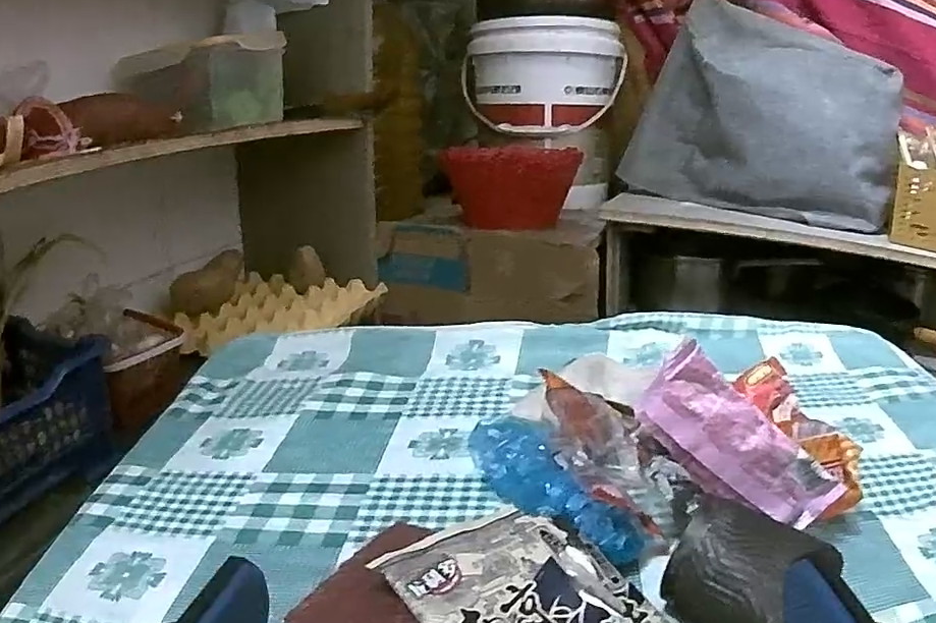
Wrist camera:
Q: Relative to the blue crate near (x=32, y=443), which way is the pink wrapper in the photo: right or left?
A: right
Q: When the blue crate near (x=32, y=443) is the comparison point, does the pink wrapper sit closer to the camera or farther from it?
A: closer
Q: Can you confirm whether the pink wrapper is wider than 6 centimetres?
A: no
